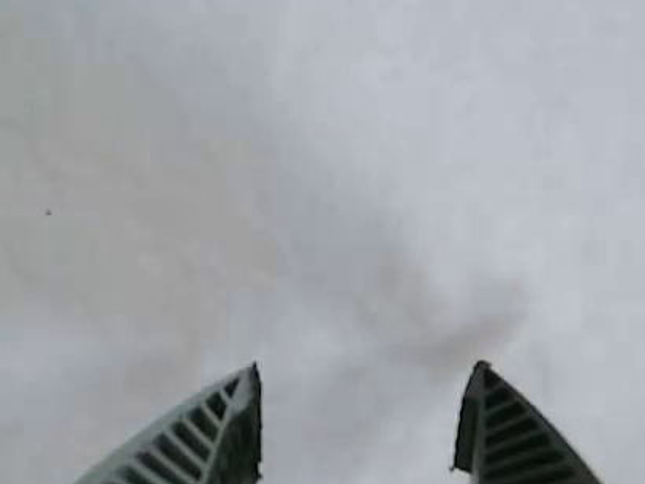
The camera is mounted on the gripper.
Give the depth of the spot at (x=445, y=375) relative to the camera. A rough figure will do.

13 centimetres.

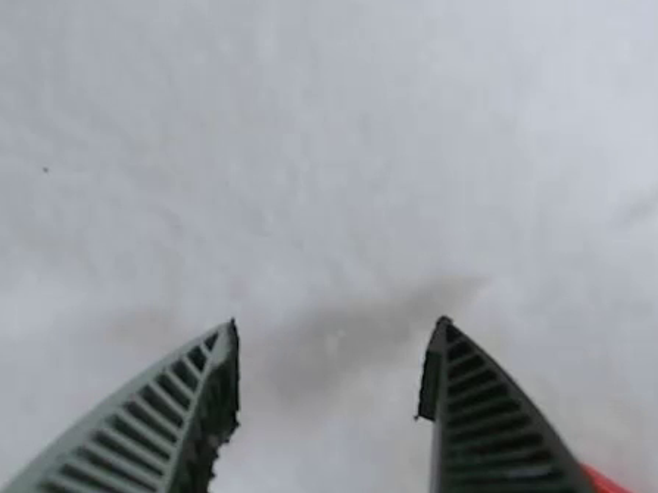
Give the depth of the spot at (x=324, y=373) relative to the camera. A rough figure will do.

14 centimetres.

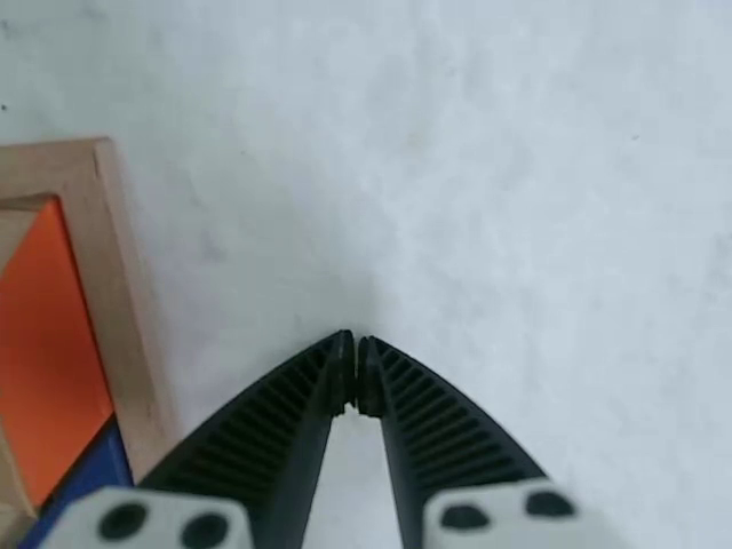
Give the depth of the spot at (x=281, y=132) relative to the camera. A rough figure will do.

11 centimetres.

